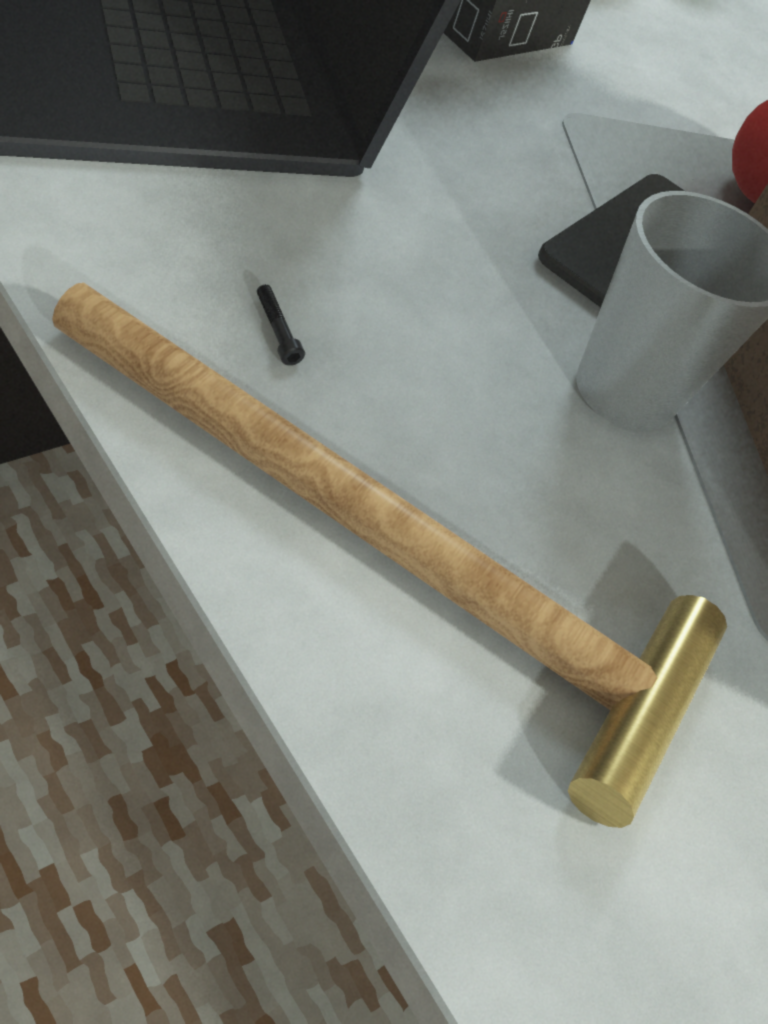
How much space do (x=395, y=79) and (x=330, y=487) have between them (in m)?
0.268

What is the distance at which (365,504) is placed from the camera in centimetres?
45.7

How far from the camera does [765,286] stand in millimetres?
523

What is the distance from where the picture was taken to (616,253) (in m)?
0.640

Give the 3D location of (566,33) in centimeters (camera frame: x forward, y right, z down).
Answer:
(79.3, 13.5, -35.3)

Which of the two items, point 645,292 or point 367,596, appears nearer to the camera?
point 367,596

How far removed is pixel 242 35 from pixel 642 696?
483mm

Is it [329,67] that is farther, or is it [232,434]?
[329,67]

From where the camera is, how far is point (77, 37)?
2.058ft

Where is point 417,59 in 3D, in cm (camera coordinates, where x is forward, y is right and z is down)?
(58.0, 1.8, -24.4)

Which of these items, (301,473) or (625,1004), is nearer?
(625,1004)

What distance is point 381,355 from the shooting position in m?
0.549

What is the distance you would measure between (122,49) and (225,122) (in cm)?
8.0

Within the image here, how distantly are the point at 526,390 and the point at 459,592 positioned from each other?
0.154m

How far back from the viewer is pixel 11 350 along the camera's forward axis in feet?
3.995

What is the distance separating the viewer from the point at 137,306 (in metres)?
0.525

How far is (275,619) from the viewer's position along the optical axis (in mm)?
438
